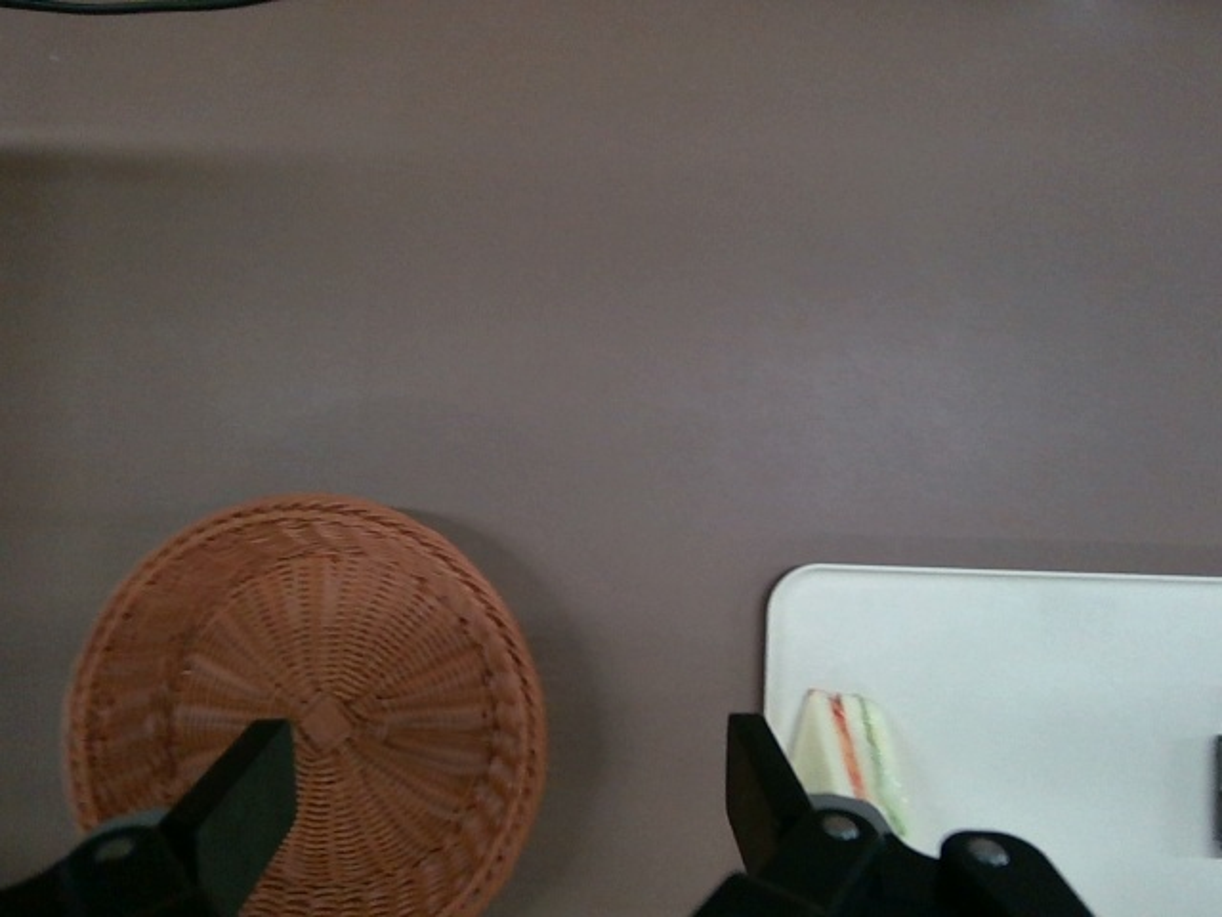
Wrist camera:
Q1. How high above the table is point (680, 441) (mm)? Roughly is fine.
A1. Its height is 0 mm.

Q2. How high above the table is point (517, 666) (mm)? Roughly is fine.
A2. It's 51 mm up.

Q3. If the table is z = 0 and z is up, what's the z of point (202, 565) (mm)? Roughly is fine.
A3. It's 36 mm up.

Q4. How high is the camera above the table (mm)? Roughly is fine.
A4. It's 497 mm up.

